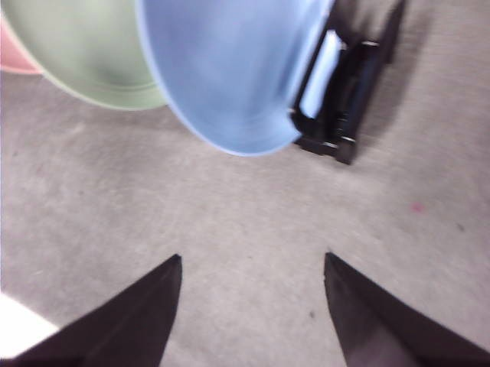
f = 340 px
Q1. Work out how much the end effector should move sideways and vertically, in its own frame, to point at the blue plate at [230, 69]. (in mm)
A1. Left: 18 mm; up: 56 mm

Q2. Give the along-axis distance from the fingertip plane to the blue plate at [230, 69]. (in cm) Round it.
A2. 19 cm

